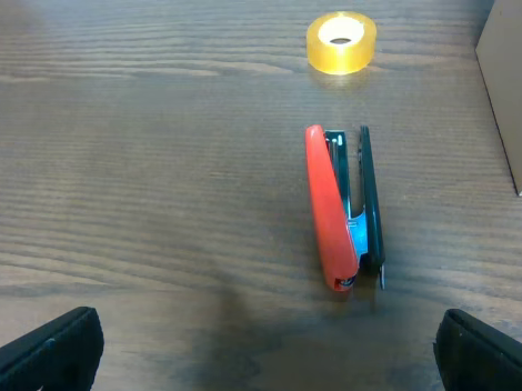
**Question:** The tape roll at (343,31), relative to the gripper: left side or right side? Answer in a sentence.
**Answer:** To line up with the tape roll at (343,31), the gripper must shift right.

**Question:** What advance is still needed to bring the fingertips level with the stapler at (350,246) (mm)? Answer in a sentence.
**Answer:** Counting only the direction the gripper points, the stapler at (350,246) is ahead of the jaw tips by 79 millimeters.

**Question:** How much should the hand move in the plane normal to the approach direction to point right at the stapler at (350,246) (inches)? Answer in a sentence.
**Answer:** To line the gripper up with the stapler at (350,246) in its own frame, it should move 1.7 inches to the right and 1.0 inches down.

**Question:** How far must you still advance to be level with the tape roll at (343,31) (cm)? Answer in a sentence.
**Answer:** The forward distance from the fingertips along the gripper's pointing direction to the tape roll at (343,31) is 23.4 centimeters.

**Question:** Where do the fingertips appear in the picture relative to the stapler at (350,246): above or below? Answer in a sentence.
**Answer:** The fingertips appear below the stapler at (350,246) in the picture.

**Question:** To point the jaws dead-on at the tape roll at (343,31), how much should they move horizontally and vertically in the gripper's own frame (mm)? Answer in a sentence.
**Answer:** To line the gripper up with the tape roll at (343,31) in its own frame, it should move 60 millimeters to the right and 67 millimeters up.

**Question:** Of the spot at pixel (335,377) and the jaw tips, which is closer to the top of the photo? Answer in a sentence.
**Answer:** The jaw tips are closer to the top edge than the spot at pixel (335,377).

